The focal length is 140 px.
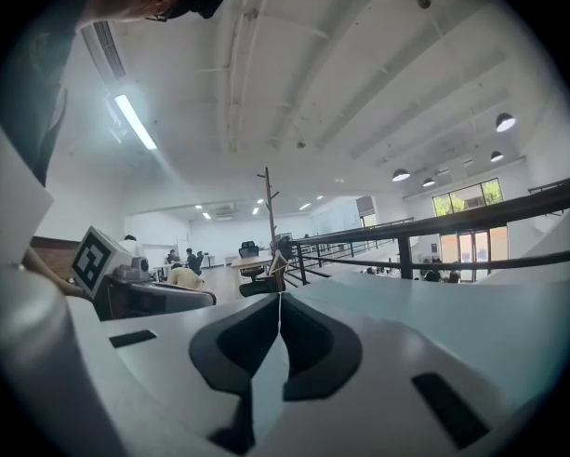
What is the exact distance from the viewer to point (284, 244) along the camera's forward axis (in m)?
2.130

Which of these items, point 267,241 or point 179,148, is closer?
point 179,148

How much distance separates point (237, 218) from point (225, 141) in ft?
10.049

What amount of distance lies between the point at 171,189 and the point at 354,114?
4926 mm

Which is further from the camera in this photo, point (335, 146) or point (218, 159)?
point (335, 146)

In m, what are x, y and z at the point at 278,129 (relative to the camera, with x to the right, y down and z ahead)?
(-0.156, -2.394, 2.991)

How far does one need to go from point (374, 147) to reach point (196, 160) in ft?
17.134

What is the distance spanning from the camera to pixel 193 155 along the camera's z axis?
3.047 metres

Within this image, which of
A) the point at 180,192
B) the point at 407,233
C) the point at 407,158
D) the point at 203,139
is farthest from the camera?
the point at 407,158

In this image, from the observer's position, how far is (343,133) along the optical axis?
3338 mm

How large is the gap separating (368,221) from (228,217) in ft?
17.556

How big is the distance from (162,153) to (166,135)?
0.580 meters

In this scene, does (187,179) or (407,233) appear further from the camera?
(187,179)

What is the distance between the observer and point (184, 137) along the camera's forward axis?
240.0 centimetres

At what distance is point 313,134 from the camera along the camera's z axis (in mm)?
3396

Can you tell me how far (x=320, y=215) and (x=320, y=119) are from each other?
10.704ft

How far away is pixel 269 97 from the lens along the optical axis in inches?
82.43

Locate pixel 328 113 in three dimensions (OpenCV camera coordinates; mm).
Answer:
(1047, -2742, 2702)

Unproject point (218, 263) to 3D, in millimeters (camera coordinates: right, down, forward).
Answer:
(-2636, 1404, 5164)

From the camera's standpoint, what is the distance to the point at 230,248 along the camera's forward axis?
17.218 feet

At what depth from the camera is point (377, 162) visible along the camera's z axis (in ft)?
14.111

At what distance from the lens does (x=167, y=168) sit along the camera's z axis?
2.883m

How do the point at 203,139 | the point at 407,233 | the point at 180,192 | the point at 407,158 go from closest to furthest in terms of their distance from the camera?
the point at 407,233
the point at 203,139
the point at 180,192
the point at 407,158
